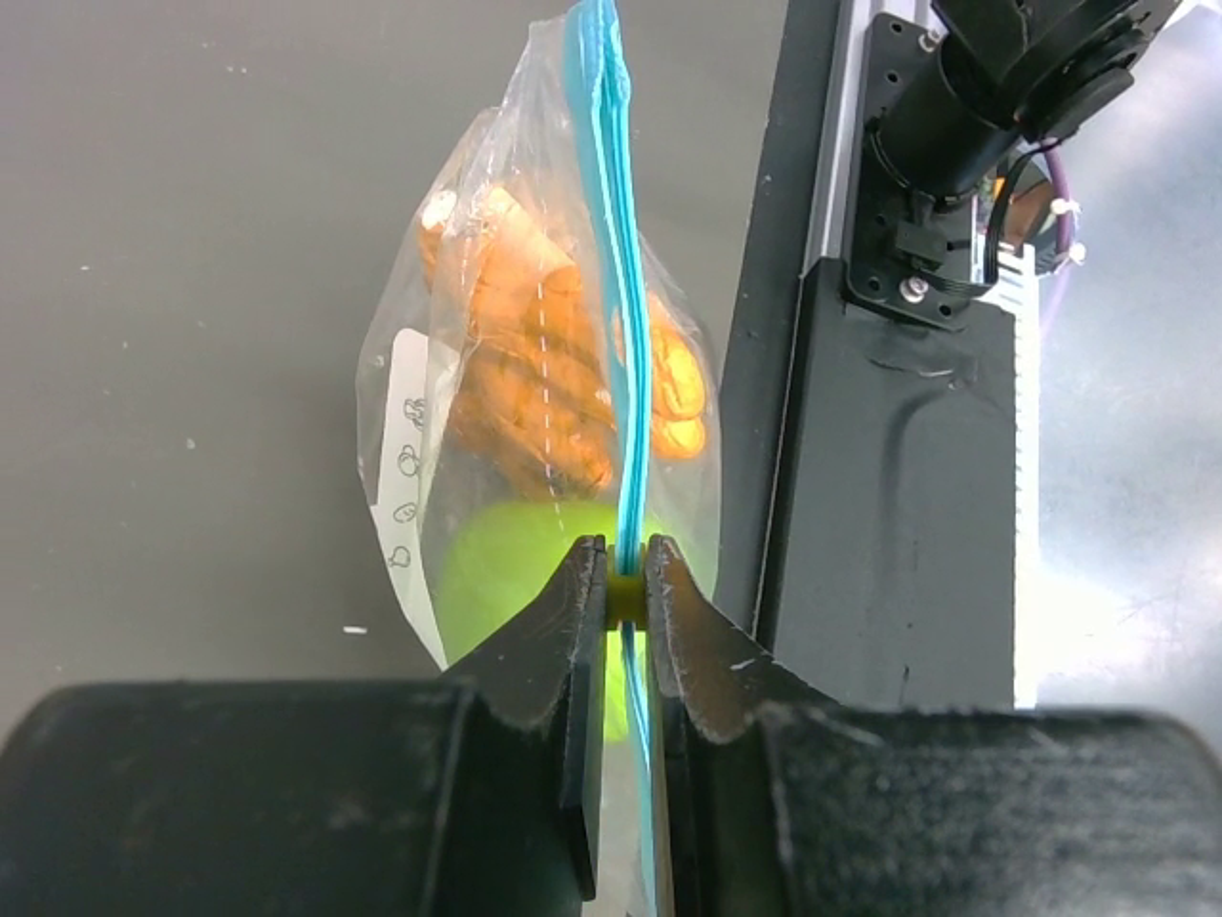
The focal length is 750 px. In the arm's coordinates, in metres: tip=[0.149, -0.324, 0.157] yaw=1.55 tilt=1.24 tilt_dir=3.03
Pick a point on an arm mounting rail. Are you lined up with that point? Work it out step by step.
Arm mounting rail: pixel (898, 516)
Where the gripper would land if lowered vertically: (625, 555)
Gap right in the image: about 0.162 m
Gap up in the image: about 0.060 m
Image right, in the arm's axes = (cos(yaw), sin(yaw)) = (cos(1.55), sin(1.55)) = (0.021, 1.000)
Image up, in the arm's axes = (-sin(yaw), cos(yaw)) = (-1.000, 0.021)
Move = gap right * image right + gap up * image up = 0.162 * (0.021, 1.000) + 0.060 * (-1.000, 0.021) = (-0.057, 0.163) m
Goal = tip + move = (0.149, -0.324) + (-0.057, 0.163) = (0.092, -0.161) m
Length of the move = sqrt((-0.057)^2 + 0.163^2) = 0.173 m
Lined up (within 0.02 m)? 0.173 >= 0.02, so no
